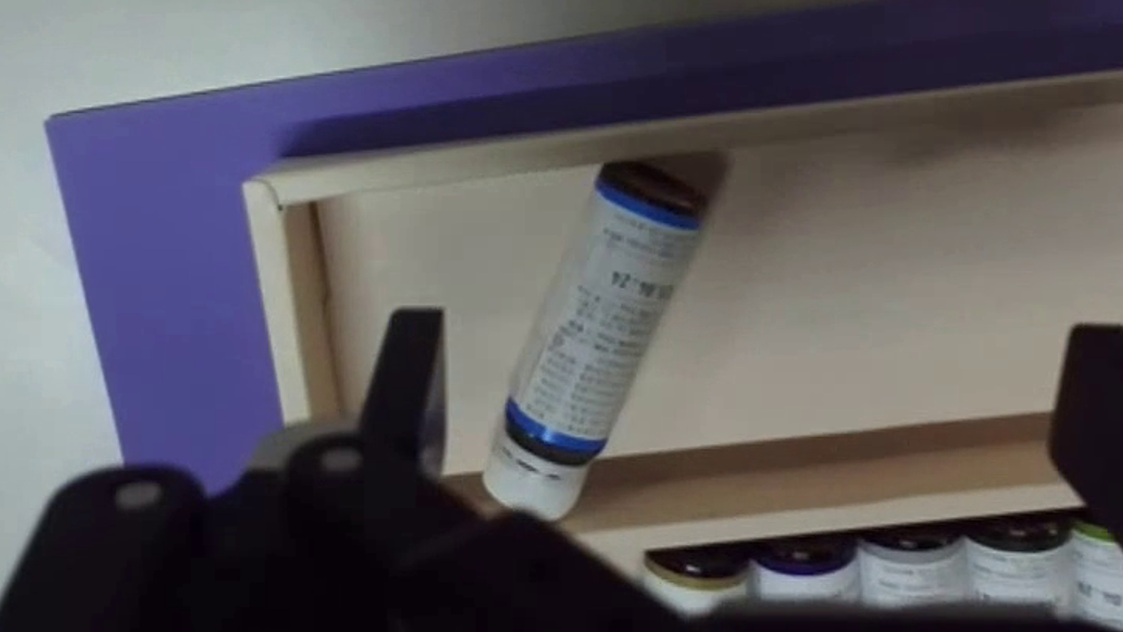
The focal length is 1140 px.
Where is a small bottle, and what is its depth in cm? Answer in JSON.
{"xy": [913, 558], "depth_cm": 25.4}
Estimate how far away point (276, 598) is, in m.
0.113
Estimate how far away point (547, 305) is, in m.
0.246
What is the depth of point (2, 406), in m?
0.269
